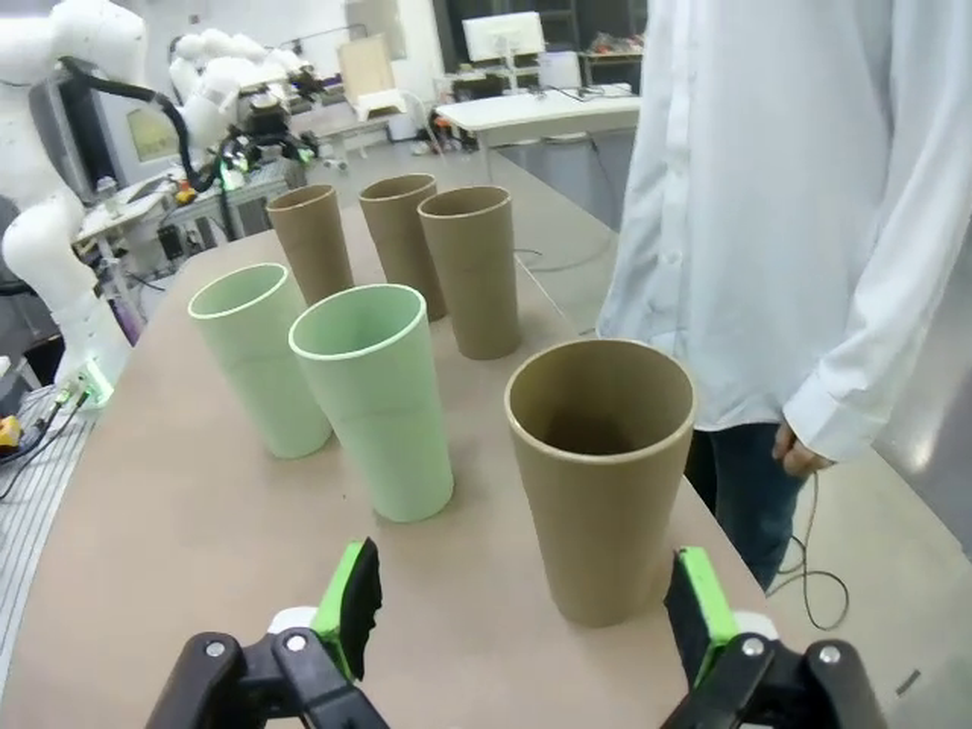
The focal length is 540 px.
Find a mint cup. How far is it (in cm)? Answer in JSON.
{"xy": [372, 356], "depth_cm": 29.9}
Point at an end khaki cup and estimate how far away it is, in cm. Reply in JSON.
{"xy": [306, 216], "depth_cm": 58.8}
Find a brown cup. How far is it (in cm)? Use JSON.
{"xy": [599, 409], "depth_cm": 28.8}
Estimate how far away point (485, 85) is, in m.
4.644
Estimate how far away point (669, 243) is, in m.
0.557
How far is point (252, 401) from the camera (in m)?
0.433
